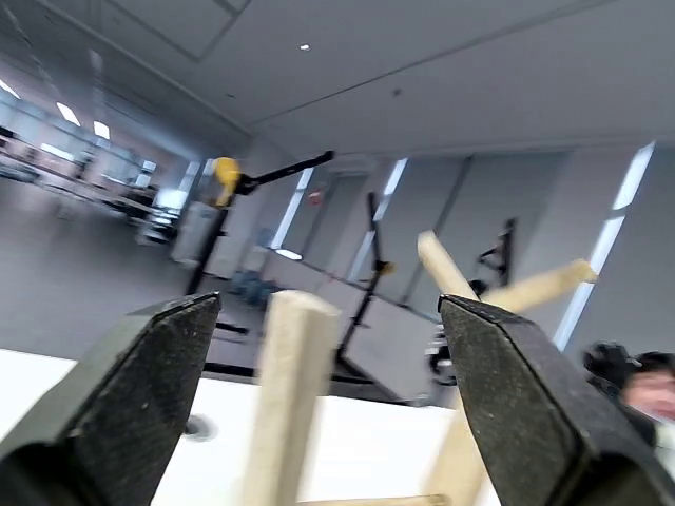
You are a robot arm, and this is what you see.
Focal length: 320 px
Q: Say the depth of the surface at (476, 427). Use mm. No need to be exact. Write numbers in words.
A: seventy-seven millimetres
Q: Could you estimate how far the surface at (176, 331) is from the camera (mm)? No need to be exact. Write numbers in words.
A: seventy-five millimetres
Q: What depth would a depth sensor at the camera report for the surface at (558, 414) (mm)? No need to be exact. Write numbers in words.
A: fifty-two millimetres
Q: How far does the surface at (138, 323) lie from the point of view of this shot (mm)? No need to be exact. Write numbers in words.
A: sixty-nine millimetres
Q: Based on this photo, what's the distance between the surface at (476, 427) and the surface at (95, 355) (mm)? No need to be exact. Write numbers in words.
A: eighty-three millimetres
Q: How far is the surface at (143, 377) from where the picture was taken (mm)? No need to be exact. Write numbers in words.
A: sixty-three millimetres
Q: Between the surface at (143, 377) and the surface at (558, 414), what's the distance (mm)? No need to be exact. Write numbers in words.
A: seventy-five millimetres
Q: Estimate the distance between the camera and the surface at (95, 355). Use mm. No need to be exact. Write numbers in words.
A: sixty-one millimetres
